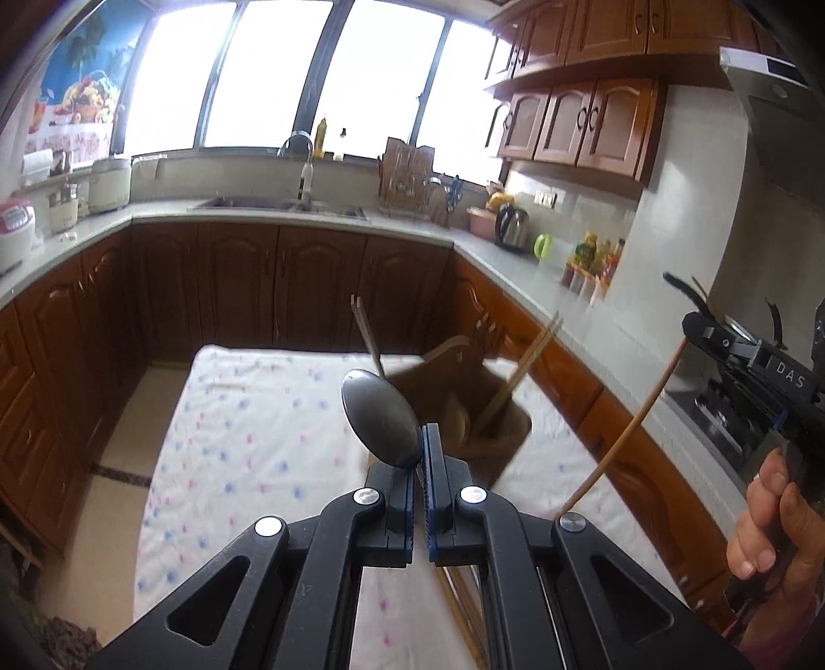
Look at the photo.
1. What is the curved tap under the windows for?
It is used to run water into the sink.
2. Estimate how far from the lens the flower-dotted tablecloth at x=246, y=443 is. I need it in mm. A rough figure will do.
346 millimeters
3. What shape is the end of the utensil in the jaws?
It is a rounded oval.
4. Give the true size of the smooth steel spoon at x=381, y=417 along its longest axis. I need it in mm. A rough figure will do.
37 millimeters
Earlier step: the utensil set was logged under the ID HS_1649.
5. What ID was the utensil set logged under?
The utensil set was logged under HS_1649.
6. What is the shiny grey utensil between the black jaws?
Spoon
